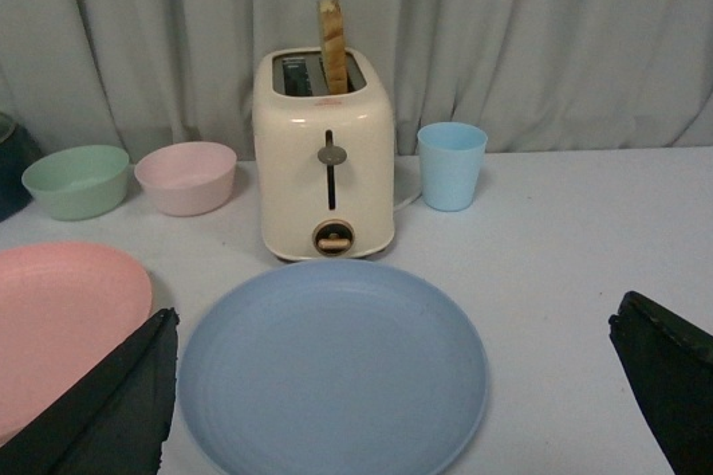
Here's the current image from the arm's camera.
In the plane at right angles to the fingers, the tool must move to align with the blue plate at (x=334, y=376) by 1cm to the left and 26cm down.
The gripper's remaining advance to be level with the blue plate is 21cm.
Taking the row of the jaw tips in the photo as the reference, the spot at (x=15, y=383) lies below it.
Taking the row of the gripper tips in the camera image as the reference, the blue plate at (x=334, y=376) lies below it.
